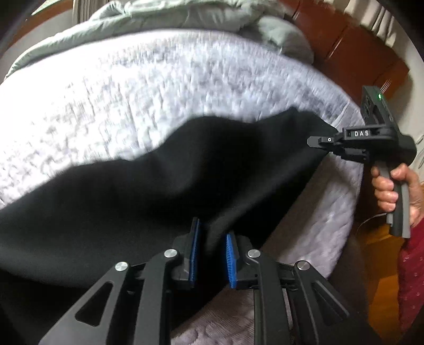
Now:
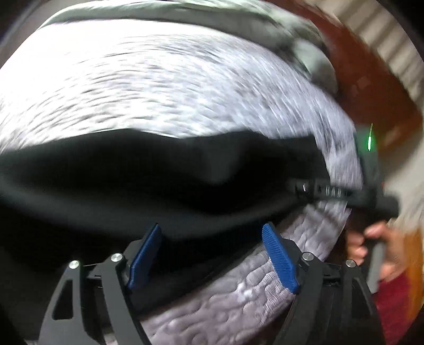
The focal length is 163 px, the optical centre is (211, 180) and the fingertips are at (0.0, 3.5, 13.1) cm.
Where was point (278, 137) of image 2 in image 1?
[253, 120]
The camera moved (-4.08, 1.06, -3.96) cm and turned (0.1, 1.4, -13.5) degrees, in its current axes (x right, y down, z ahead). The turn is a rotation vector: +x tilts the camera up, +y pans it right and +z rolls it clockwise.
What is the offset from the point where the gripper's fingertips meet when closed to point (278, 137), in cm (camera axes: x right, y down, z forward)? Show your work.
Same point in image 1: (253, 120)
Lens distortion: too large to triangulate
Depth ≈ 29.9 cm
Right of the camera ≈ 13.4 cm
Down from the camera ≈ -8.6 cm
Offset = (right, down, depth) − fingertips = (13.4, -8.6, 29.9) − (0.0, 3.5, 13.1) = (13.4, -12.1, 16.8) cm
Would the fingertips close on that exact spot? no
